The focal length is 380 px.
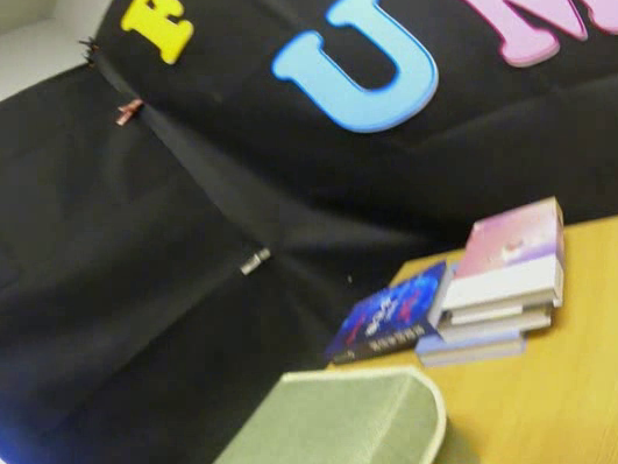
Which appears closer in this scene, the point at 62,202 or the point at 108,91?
the point at 62,202

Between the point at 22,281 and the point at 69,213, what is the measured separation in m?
0.281

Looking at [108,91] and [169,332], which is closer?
[169,332]

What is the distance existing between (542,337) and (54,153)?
57.43 inches

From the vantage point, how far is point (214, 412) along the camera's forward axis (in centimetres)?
93.3

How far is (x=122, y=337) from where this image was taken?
37.40 inches

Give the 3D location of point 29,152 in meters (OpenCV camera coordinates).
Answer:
(-0.961, -0.400, 1.067)

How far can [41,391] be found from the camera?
0.780 metres

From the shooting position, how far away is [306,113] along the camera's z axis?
89.1 centimetres

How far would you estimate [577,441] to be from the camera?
0.241 m

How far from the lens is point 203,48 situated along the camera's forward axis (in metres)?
0.921

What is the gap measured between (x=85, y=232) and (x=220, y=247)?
1.429 ft

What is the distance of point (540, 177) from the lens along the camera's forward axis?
64.1 centimetres

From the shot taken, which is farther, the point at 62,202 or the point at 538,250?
the point at 62,202

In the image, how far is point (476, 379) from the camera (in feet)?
1.399

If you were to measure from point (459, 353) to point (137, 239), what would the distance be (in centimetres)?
97.5

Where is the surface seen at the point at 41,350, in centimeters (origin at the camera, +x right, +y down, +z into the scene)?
(-76.0, 32.6, 83.6)
